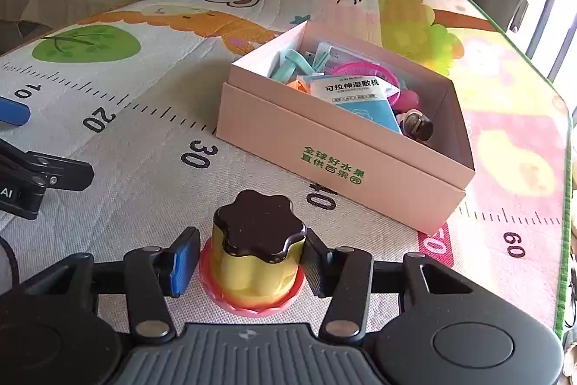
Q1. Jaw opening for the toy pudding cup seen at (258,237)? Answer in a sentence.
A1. Side to side, the width of the toy pudding cup seen at (258,237) is about 34 mm.

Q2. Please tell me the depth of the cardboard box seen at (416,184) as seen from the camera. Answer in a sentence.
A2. The camera sees the cardboard box seen at (416,184) at a depth of 199 mm.

